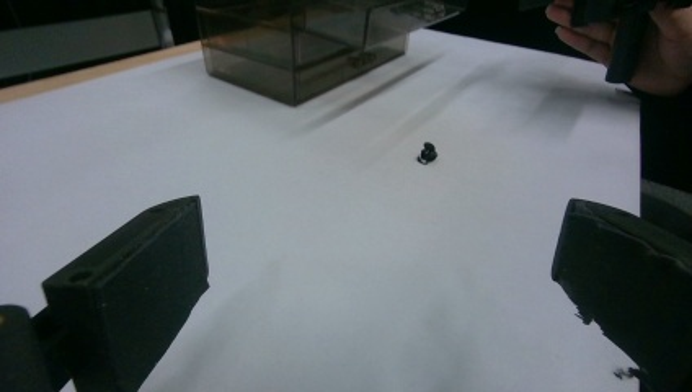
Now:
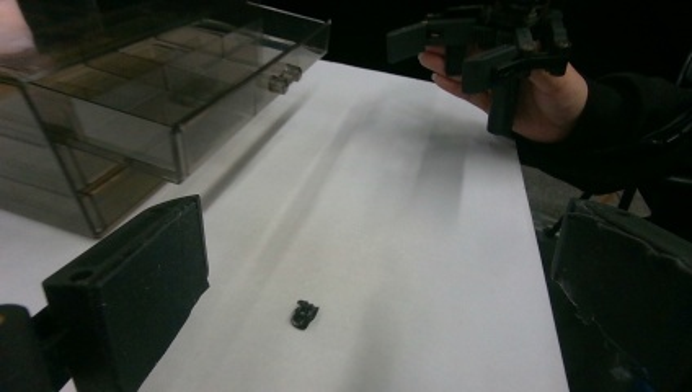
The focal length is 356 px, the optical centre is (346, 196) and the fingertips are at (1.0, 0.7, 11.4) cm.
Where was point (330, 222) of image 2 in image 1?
[451, 122]
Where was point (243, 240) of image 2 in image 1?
[385, 120]
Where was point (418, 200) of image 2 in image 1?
[531, 123]
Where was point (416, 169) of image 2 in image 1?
[534, 107]
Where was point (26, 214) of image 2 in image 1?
[256, 91]
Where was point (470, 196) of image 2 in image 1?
[583, 128]
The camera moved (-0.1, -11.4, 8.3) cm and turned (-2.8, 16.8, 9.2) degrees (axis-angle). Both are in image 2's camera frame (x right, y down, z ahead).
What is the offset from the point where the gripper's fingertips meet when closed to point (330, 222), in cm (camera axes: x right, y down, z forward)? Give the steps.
Same point in image 1: (451, 122)
Lens distortion: small
With the camera's turn undone = (451, 122) rotated by (2.8, -16.8, -9.2) degrees = (331, 99)
Parallax in y = 99 - 222 = -123 px
Pixels from centre = 99 - 196 = -97 px
Depth = (focal length × move down - pixels from centre × move ahead) / parallax = (356 × (-11.4) - (-97) × 8.3) / (-123) = (-4058.4 - (-805.1)) / (-123) = -3253.3 / (-123) = 26.4 cm
Right of the camera = (x - centre x) × depth / focal length = (330 - 346) × 26.4 / 356 = -1.2 cm
Down from the camera = (y - centre y) × depth / focal length = (222 - 196) × 26.4 / 356 = 1.9 cm
From the fingertips = (right, down, depth) - fingertips = (-1.2, 1.9, 26.4) - (1.0, 0.7, 11.4) = (-2.2, 1.2, 15.0) cm
Between the fingers? no
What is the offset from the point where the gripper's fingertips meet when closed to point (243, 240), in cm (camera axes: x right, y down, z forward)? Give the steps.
Same point in image 1: (385, 120)
Lens distortion: small
With the camera's turn undone = (385, 120) rotated by (2.8, -16.8, -9.2) degrees = (265, 103)
Parallax in y = 103 - 240 = -137 px
Pixels from centre = 103 - 196 = -93 px
Depth = (focal length × move down - pixels from centre × move ahead) / parallax = (356 × (-11.4) - (-93) × 8.3) / (-137) = (-4058.4 - (-771.9)) / (-137) = -3286.5 / (-137) = 24.0 cm
Right of the camera = (x - centre x) × depth / focal length = (243 - 346) × 24.0 / 356 = -6.9 cm
Down from the camera = (y - centre y) × depth / focal length = (240 - 196) × 24.0 / 356 = 3.0 cm
From the fingertips = (right, down, depth) - fingertips = (-6.9, 3.0, 24.0) - (1.0, 0.7, 11.4) = (-7.9, 2.3, 12.6) cm
Between the fingers? no
